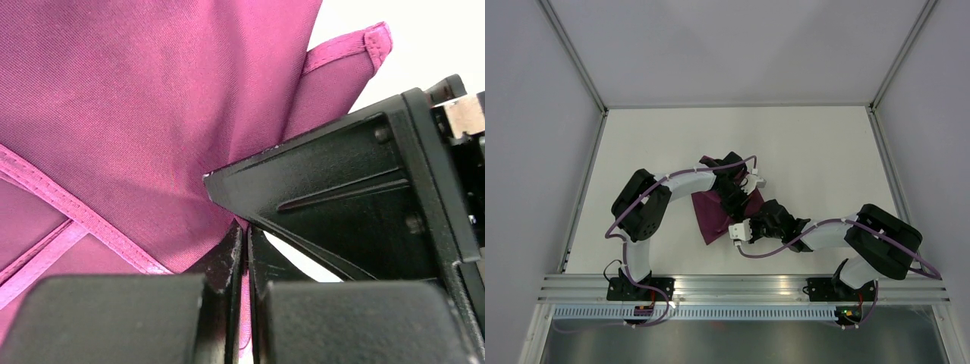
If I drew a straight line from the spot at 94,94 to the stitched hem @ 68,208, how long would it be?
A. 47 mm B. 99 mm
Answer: A. 47 mm
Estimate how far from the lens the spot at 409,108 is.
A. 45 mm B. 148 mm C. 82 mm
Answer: C. 82 mm
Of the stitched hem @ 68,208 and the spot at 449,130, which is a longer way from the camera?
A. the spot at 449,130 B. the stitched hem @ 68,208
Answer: B. the stitched hem @ 68,208
